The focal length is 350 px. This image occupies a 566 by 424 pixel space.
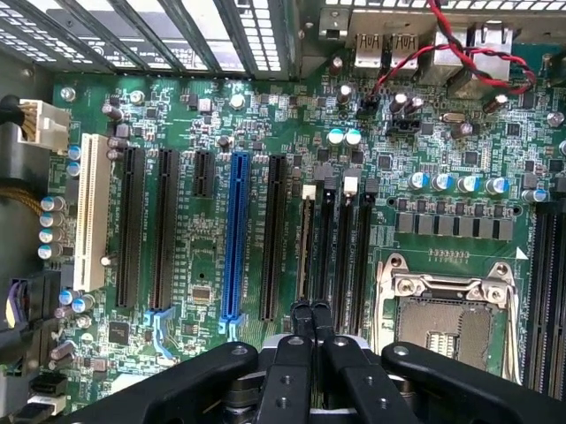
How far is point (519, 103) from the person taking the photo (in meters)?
0.185

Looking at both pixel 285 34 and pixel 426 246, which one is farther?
pixel 426 246

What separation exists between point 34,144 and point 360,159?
0.177 meters

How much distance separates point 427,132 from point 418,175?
27mm

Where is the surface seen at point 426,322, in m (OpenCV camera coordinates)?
(0.078, 0.058, 0.188)

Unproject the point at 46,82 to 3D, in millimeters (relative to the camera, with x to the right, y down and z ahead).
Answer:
(-138, -78, 201)

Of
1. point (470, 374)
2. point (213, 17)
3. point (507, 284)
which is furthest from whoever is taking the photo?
point (507, 284)

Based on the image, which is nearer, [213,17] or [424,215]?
[213,17]

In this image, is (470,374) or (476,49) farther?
(476,49)

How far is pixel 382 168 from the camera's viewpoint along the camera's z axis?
191 millimetres

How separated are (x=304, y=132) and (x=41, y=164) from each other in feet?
0.509

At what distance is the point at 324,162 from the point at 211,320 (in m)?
0.110

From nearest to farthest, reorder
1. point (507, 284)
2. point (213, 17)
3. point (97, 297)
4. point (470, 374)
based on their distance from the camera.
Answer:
point (470, 374)
point (213, 17)
point (507, 284)
point (97, 297)

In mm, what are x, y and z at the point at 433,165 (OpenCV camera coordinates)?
(82, -27, 189)

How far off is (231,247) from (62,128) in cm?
11.6

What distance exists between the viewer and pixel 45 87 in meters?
0.202

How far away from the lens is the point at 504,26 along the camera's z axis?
0.157 m

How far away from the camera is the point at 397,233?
191 millimetres

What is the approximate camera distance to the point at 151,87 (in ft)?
0.653

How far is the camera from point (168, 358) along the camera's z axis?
19.0 centimetres

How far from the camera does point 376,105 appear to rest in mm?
174

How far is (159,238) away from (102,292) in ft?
0.174

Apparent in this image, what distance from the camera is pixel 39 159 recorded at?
0.661 ft
